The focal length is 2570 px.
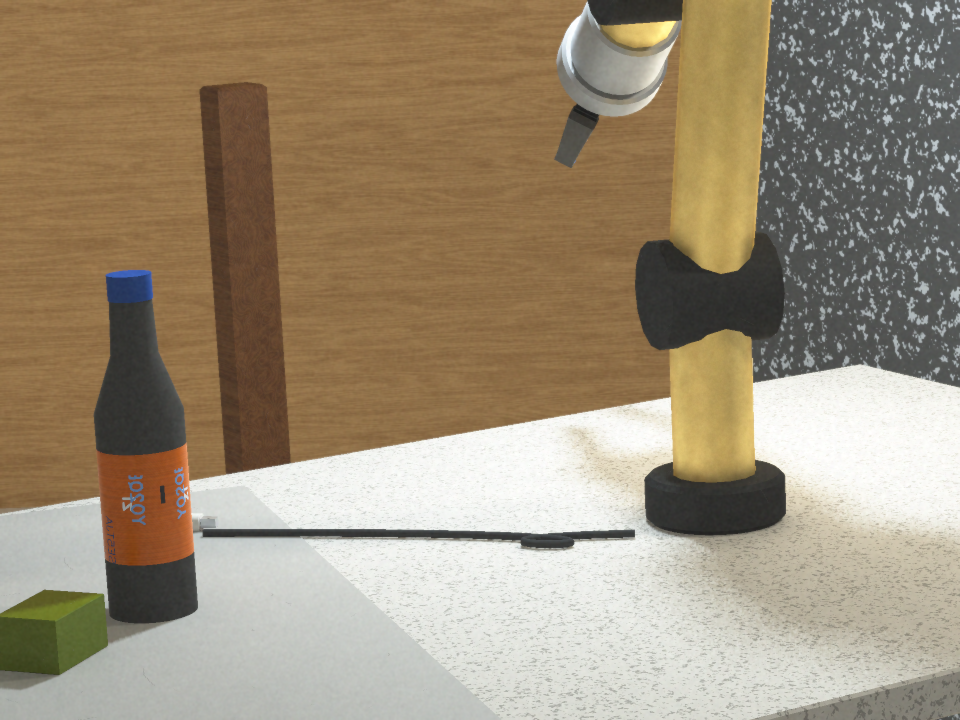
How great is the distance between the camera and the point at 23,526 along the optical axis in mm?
1980

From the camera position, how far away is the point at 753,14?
1.76 m

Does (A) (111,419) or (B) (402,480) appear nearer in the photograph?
(A) (111,419)

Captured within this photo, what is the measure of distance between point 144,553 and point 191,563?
38 millimetres

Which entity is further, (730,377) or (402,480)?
(402,480)

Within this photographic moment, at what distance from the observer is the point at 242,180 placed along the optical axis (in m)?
3.04

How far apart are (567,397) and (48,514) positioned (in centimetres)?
338.8

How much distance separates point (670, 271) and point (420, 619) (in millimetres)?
323

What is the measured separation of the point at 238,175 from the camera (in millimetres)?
3037

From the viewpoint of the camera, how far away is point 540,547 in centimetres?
184.5

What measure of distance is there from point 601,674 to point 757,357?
158.3 centimetres

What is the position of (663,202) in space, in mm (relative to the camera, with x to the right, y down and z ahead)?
(376, -323, 5269)

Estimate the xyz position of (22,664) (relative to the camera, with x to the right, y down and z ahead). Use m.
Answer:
(-0.288, 0.192, 1.617)

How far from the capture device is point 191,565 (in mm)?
1725

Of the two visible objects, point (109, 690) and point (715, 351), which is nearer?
point (109, 690)

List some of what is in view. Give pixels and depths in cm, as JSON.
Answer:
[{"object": "block", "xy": [52, 632], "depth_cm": 160.4}]

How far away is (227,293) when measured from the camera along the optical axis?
3.06 metres

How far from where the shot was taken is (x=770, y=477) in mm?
1879
